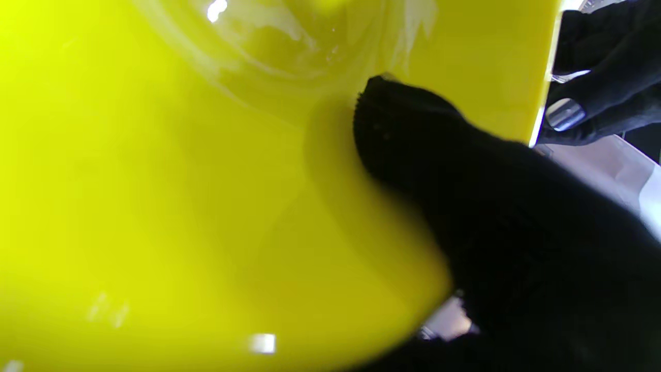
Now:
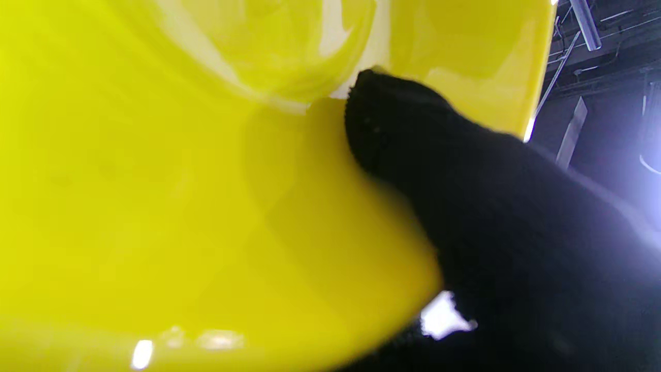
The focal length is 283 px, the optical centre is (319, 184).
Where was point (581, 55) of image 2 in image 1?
out of view
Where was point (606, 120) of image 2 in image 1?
out of view
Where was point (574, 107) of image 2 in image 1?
out of view
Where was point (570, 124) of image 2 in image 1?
out of view
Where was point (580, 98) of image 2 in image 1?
out of view
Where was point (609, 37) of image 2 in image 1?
out of view
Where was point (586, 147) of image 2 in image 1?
out of view
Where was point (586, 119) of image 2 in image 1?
out of view
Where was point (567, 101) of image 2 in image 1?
out of view
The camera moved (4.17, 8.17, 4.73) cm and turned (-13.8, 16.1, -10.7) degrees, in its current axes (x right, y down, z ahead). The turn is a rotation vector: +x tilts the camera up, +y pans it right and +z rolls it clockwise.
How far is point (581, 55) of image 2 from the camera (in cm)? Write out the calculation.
Match in image 1: out of view, so can't triangulate
Depth by eye ~ 398.2 cm
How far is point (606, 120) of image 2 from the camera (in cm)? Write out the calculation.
Match in image 1: out of view, so can't triangulate
Depth by eye ~ 324.1 cm
